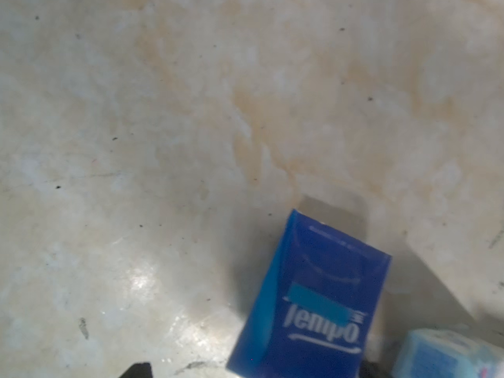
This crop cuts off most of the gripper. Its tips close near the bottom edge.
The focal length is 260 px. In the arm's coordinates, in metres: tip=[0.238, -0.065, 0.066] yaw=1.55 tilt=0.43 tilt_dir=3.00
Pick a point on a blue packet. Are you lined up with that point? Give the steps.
Blue packet: pixel (300, 344)
Where the gripper would land: (260, 358)
Offset right in the image ≈ 0.017 m
Offset up in the image ≈ 0.003 m
Image right, in the arm's axes = (cos(yaw), sin(yaw)) = (cos(1.55), sin(1.55)) = (0.021, 1.000)
Image up, in the arm's axes = (-sin(yaw), cos(yaw)) = (-1.000, 0.021)
Move = offset right × image right + offset up × image up = 0.017 × (0.021, 1.000) + 0.003 × (-1.000, 0.021) = (-0.003, 0.017) m
New position = tip + move = (0.238, -0.065) + (-0.003, 0.017) = (0.235, -0.048) m
Distance to move = √((-0.003)² + 0.017²) = 0.017 m
Lined up (within 0.02 m)? 0.017 < 0.02, so yes
